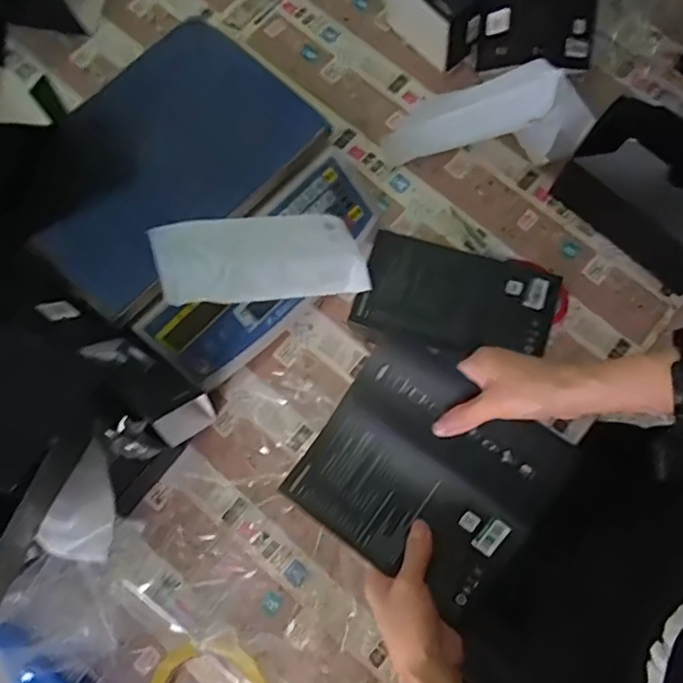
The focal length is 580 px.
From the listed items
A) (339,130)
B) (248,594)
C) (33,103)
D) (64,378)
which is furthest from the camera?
(339,130)

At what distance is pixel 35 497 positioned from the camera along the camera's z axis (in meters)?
0.409

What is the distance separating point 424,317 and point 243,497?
0.253 m

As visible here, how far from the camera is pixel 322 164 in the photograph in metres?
0.569

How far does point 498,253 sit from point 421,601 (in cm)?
38.3

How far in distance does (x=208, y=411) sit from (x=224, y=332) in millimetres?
90

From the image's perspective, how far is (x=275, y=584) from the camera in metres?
0.563

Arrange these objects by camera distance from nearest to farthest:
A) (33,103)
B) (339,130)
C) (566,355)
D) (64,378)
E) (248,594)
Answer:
(64,378), (33,103), (248,594), (566,355), (339,130)

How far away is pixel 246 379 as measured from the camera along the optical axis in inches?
23.95

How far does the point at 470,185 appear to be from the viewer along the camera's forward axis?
0.663m

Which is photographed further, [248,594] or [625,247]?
[625,247]

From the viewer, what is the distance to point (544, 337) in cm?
53.3

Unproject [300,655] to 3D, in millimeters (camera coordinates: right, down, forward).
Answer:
(-38, 296, 547)

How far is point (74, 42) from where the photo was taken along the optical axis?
2.387 ft

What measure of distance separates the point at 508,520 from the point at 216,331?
313 mm

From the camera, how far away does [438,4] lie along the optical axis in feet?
2.080

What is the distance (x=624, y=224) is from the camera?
0.605m

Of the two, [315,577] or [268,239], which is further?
[315,577]

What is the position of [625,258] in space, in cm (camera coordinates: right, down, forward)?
(31.3, -9.1, 63.8)

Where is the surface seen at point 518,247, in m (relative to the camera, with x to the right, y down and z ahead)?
(0.196, -0.103, 0.642)

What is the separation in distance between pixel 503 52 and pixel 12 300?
0.537 meters

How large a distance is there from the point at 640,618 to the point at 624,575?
0.029m
